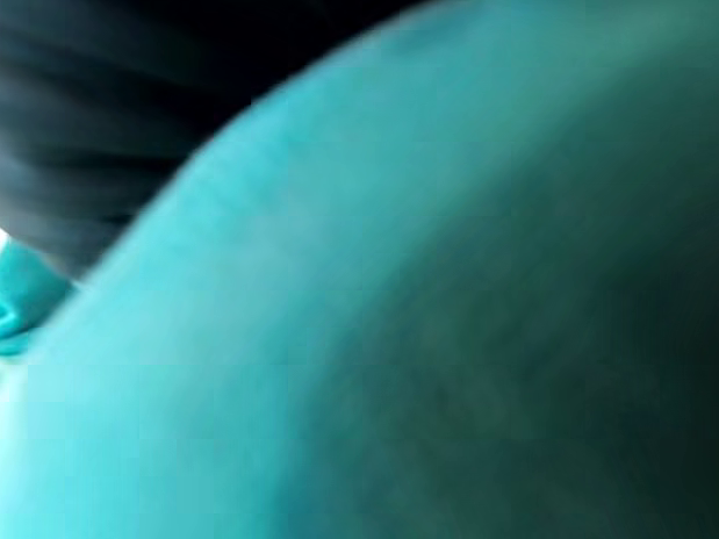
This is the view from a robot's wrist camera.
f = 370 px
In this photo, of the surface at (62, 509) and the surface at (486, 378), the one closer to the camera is the surface at (486, 378).
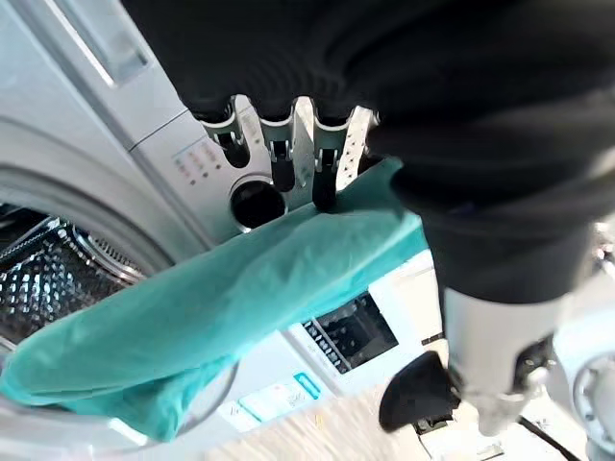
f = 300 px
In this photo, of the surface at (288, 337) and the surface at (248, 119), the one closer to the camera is the surface at (248, 119).
